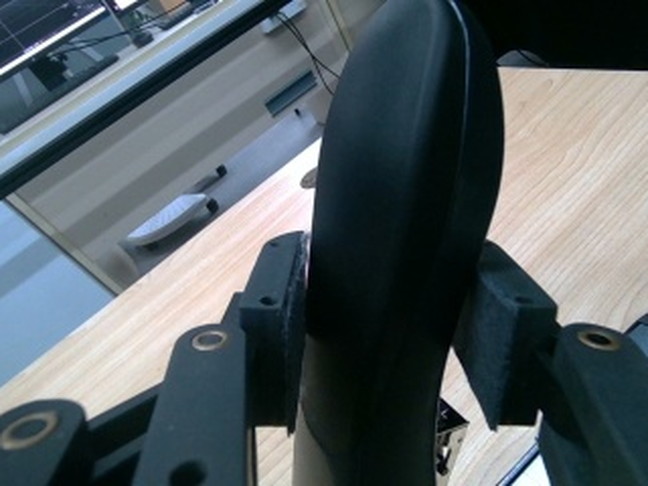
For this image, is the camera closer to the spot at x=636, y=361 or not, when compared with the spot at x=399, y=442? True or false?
true

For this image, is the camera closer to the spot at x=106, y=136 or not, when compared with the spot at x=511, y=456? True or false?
false

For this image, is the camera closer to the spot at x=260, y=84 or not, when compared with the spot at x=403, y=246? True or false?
false

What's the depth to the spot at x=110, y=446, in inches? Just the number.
2.5

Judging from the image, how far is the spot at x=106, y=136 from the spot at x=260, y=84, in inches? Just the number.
21.6

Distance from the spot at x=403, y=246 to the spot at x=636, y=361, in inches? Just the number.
1.5

